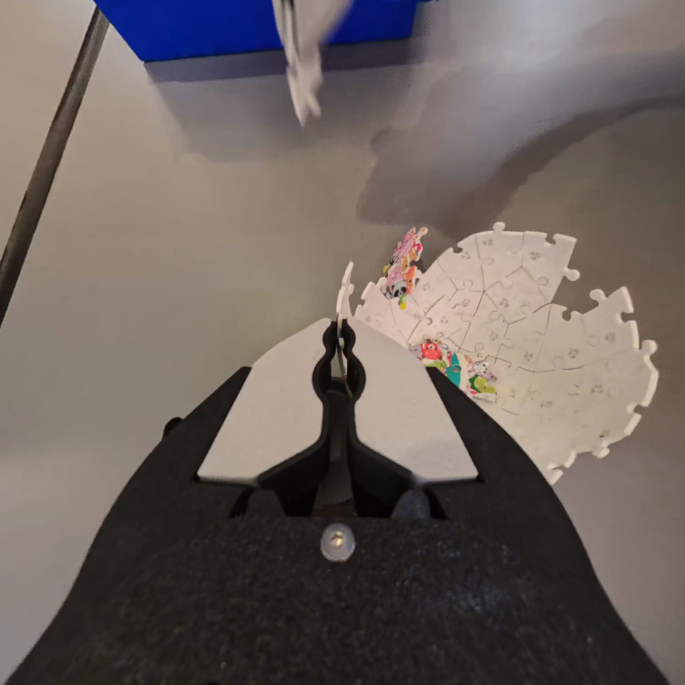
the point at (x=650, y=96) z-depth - 22.6 cm
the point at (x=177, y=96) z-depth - 27.4 cm
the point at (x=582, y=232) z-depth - 21.0 cm
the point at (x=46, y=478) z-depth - 21.2 cm
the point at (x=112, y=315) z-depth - 23.5 cm
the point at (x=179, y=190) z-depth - 25.3 cm
